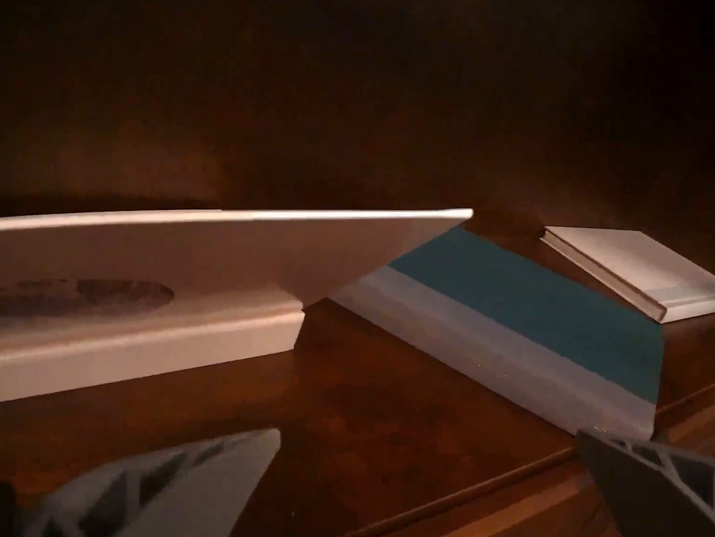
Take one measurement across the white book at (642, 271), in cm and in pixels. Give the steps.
Real size ~ 20.9 cm
Edges: (567, 227), (710, 312)
Apparent size = sqrt((710 - 567)**2 + (312 - 227)**2) = 166 px
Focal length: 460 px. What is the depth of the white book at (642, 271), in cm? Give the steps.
Depth = focal length * real size / apparent size = 460 * 20.9 / 166 = 57.9 cm
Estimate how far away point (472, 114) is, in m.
0.45
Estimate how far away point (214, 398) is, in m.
0.24
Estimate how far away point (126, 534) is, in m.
0.06
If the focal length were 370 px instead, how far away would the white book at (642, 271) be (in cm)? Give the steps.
Depth = focal length * real size / apparent size = 370 * 20.9 / 166 = 46.6 cm
